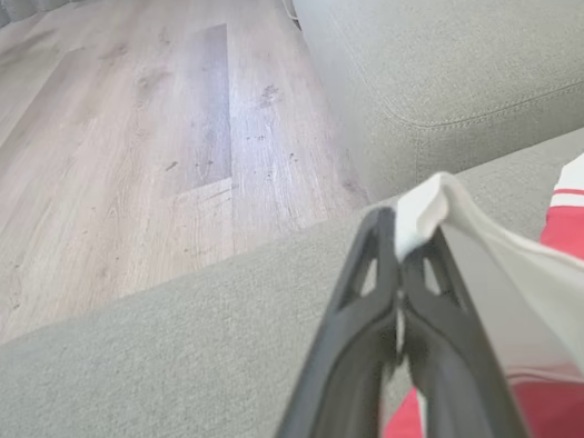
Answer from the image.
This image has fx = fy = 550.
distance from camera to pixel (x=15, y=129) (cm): 190.7
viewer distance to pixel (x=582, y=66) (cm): 52.3
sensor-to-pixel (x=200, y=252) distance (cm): 106.8
